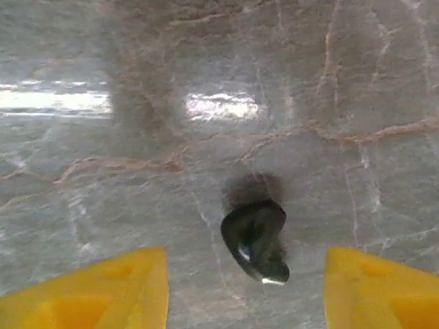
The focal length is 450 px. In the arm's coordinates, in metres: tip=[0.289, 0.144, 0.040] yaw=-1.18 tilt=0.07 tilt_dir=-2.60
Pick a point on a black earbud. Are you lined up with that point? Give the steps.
Black earbud: at (255, 242)
Where the gripper would land: (246, 200)
Error right in the picture ≈ 0.002 m
Error up in the picture ≈ -0.007 m
Picture right, in the arm's axes = (cos(yaw), sin(yaw)) = (cos(-1.18), sin(-1.18)) = (0.381, -0.925)
Picture up, in the arm's axes = (-sin(yaw), cos(yaw)) = (0.925, 0.381)
Move = error right * picture right + error up * picture up = 0.002 * (0.381, -0.925) + (-0.007) * (0.925, 0.381) = (-0.006, -0.005) m
New position = tip + move = (0.289, 0.144) + (-0.006, -0.005) = (0.283, 0.139) m
Distance to move = sqrt((-0.006)^2 + (-0.005)^2) = 0.008 m
Lined up (within 0.02 m)? 0.008 < 0.02, so yes
